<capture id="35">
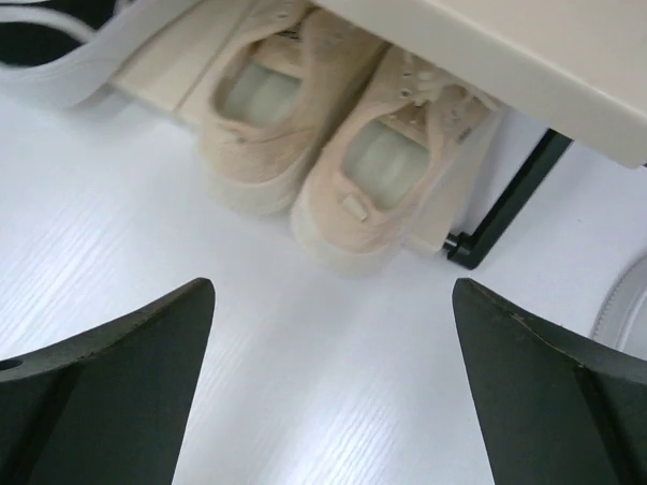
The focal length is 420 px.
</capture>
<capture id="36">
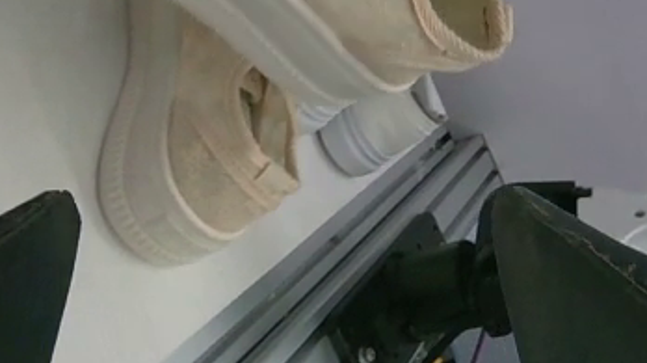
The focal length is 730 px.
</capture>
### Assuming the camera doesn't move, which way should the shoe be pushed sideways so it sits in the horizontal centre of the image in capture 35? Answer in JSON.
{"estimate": "right"}

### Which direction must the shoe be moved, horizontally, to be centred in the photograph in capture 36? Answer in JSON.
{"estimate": "right"}

